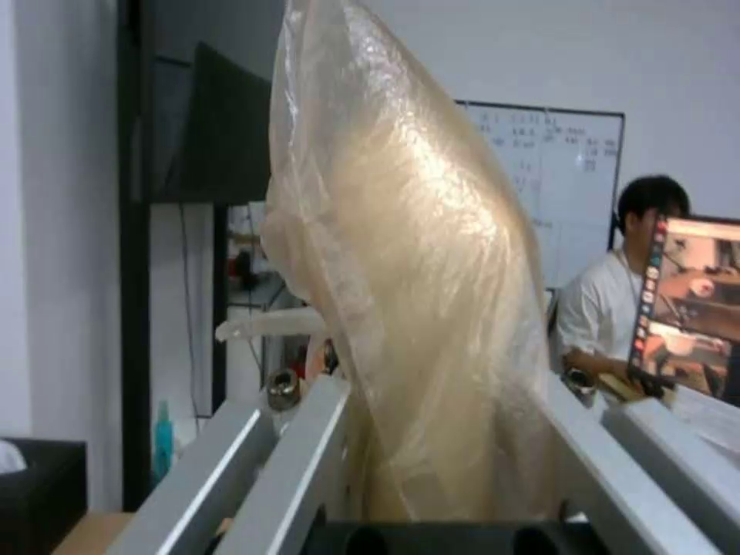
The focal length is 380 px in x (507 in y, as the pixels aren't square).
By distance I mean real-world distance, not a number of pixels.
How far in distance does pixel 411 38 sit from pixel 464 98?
0.480 metres

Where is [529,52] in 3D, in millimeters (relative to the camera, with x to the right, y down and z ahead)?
(1083, -1135, 2544)

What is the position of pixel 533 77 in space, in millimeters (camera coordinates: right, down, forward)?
(1112, -1012, 2563)

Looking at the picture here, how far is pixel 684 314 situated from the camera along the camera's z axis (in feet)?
3.317

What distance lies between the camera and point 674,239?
105.9cm

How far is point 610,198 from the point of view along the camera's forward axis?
8.675ft

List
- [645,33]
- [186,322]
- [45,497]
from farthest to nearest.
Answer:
[645,33], [186,322], [45,497]

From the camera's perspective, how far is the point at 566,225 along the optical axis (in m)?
2.672

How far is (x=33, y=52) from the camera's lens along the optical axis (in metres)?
0.585

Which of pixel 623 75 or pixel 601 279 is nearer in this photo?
pixel 601 279

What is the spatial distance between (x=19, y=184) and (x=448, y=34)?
8.237ft

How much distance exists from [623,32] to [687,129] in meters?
0.684

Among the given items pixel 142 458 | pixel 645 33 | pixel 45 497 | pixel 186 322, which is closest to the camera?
pixel 45 497

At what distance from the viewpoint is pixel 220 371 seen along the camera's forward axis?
131.3 centimetres

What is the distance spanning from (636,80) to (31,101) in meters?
3.162

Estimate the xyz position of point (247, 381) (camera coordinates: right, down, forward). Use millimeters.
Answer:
(-563, 365, 1698)

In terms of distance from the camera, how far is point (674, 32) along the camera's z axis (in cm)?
250.6

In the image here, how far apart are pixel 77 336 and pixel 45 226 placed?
17.0 centimetres

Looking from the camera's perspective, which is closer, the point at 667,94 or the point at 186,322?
the point at 186,322

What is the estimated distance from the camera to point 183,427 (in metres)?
1.091

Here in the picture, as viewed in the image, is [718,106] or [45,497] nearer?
[45,497]

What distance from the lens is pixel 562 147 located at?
2593 mm

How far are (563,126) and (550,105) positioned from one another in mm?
141
